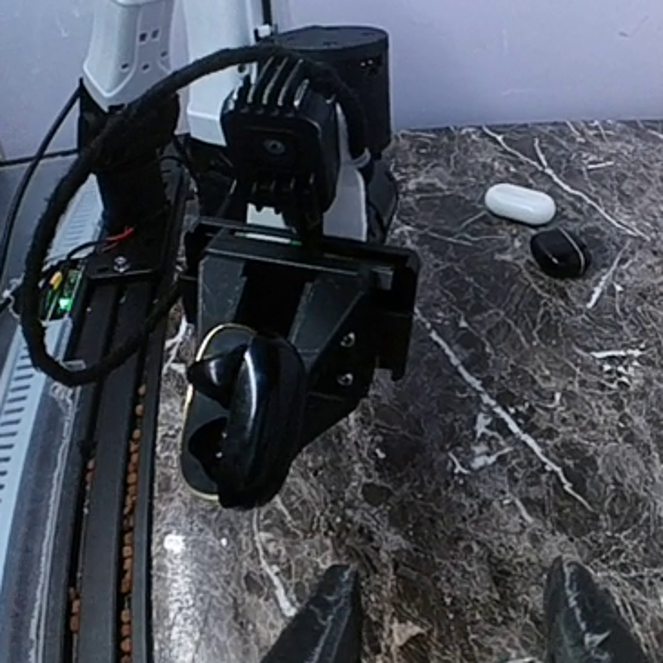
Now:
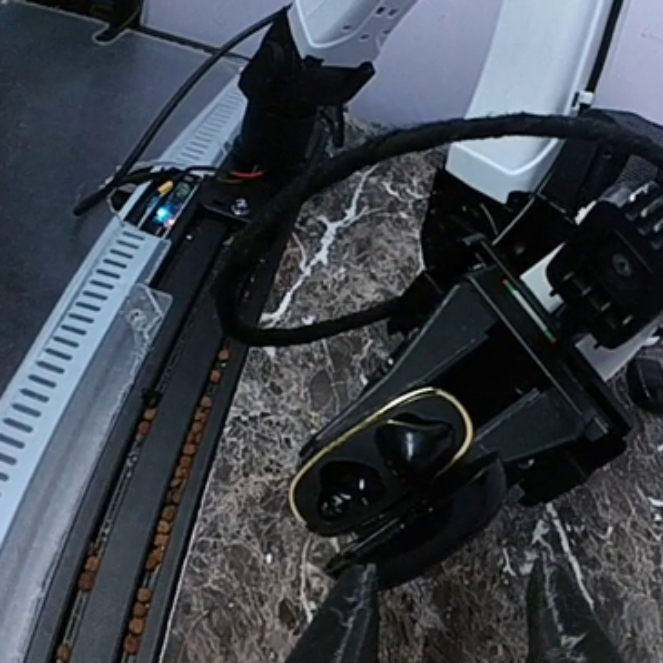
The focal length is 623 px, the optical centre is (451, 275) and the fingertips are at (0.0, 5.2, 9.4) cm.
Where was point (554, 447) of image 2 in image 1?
[354, 310]
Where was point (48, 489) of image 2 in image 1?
[22, 557]
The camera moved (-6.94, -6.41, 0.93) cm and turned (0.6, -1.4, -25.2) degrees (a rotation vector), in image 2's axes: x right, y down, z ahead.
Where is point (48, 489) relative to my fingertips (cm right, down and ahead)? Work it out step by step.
Match in image 1: (22, 557)
Lens distortion: too large to triangulate
Depth ≈ 25.7 cm
Right of the camera ≈ -20.4 cm
Down from the camera ≈ 10.8 cm
From the fingertips = (right, down, depth) - fingertips = (-20.4, 10.8, 25.7) - (0.0, 5.2, 9.4) = (-20.4, 5.6, 16.3) cm
Is that point where the fingertips would close? no
